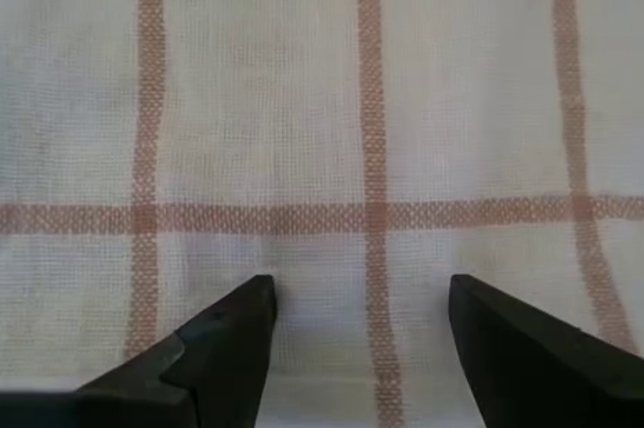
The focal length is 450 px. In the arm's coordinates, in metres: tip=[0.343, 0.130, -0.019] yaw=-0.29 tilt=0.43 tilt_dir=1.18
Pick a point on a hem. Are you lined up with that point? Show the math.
Hem: pixel (336, 427)
Going straight down, the gripper lands at: (363, 302)
Gap right in the image ≈ -0.007 m
Gap up in the image ≈ -0.029 m
Image right, in the arm's axes = (cos(yaw), sin(yaw)) = (cos(-0.29), sin(-0.29)) = (0.958, -0.286)
Image up, in the arm's axes = (-sin(yaw), cos(yaw)) = (0.286, 0.958)
Move = gap right · image right + gap up · image up = -0.007 · (0.958, -0.286) + (-0.029) · (0.286, 0.958) = (-0.015, -0.026) m
Target = tip + move = (0.343, 0.130) + (-0.015, -0.026) = (0.328, 0.104) m
Distance to move = √((-0.015)² + (-0.026)²) = 0.030 m
Lined up (within 0.02 m)? 0.030 ≥ 0.02, so no
